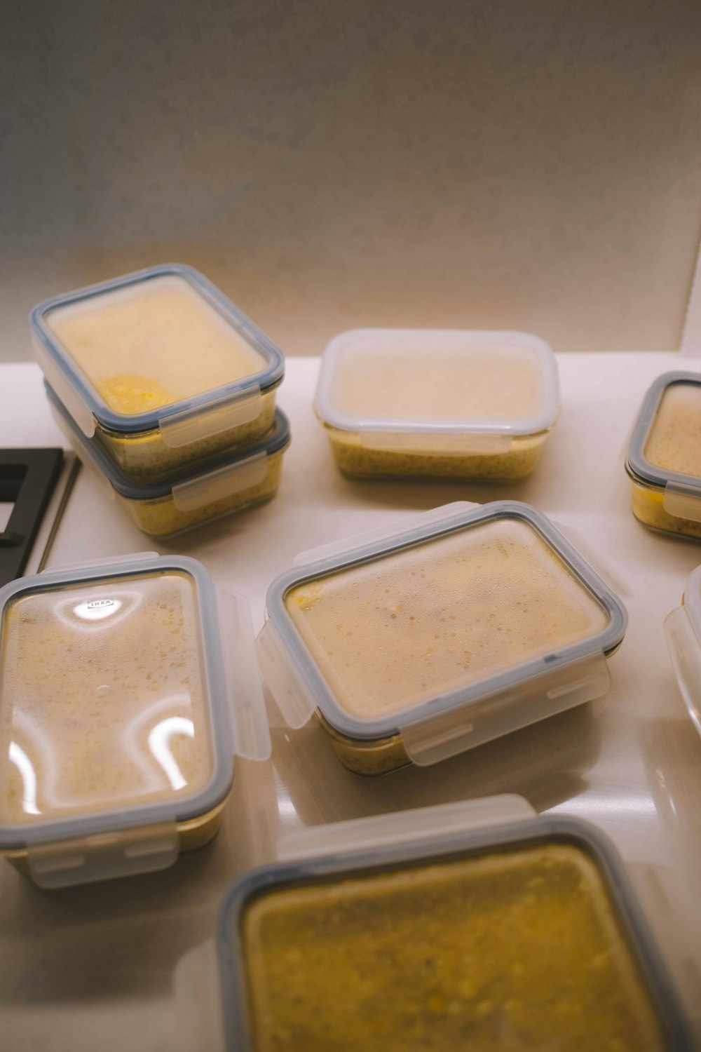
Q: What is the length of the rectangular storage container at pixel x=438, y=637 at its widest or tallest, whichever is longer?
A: 0.200 m.
